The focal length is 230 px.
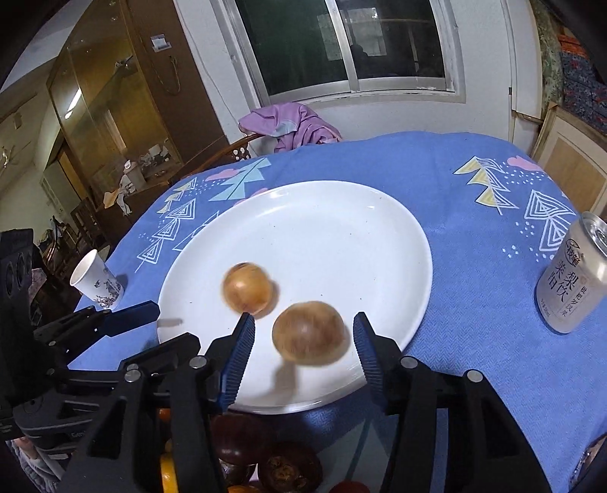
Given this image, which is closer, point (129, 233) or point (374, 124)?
point (129, 233)

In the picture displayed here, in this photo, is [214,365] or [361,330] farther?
[361,330]

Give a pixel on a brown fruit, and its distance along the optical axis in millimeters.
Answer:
[309,334], 140 millimeters

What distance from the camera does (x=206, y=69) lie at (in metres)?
0.920

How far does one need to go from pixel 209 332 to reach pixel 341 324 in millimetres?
122

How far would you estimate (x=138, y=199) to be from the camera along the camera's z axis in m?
1.023

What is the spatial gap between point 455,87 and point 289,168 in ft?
3.837

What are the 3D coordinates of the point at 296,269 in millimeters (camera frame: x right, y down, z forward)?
(-8, 11, 227)

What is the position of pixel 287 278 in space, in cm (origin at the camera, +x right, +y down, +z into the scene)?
(-1.6, 1.9, 22.2)

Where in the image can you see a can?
(573, 277)

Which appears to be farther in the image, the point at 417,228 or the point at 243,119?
the point at 243,119

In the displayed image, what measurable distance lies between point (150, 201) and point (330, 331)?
4.101ft

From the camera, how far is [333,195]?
26.3 cm

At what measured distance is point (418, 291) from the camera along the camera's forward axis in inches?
5.79

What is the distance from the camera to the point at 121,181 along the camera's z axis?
1.025 m

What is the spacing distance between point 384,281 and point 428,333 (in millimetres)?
57

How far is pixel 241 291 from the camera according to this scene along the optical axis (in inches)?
7.08

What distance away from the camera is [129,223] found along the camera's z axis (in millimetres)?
1182

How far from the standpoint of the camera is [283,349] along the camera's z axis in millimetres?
148
